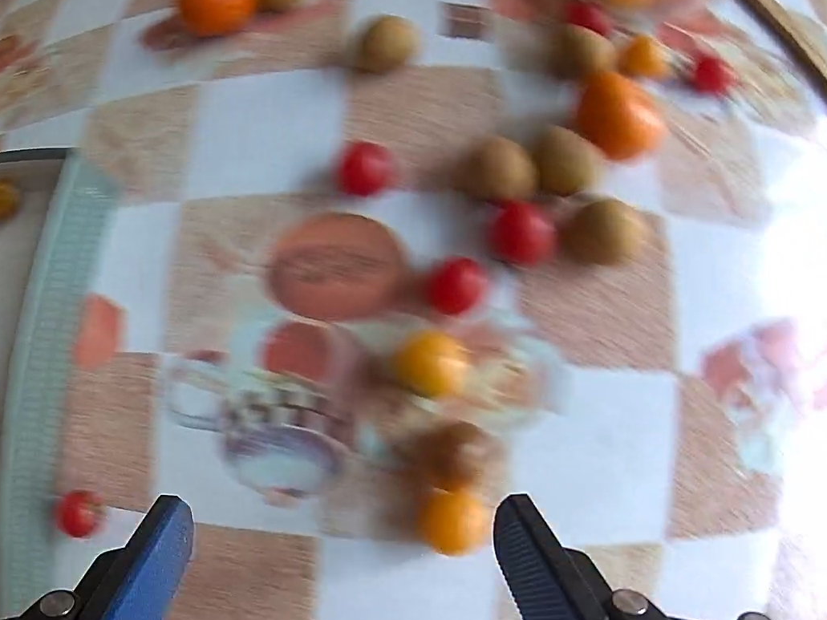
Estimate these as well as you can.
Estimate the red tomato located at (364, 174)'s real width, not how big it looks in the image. Around 2.0 centimetres, I'd say.
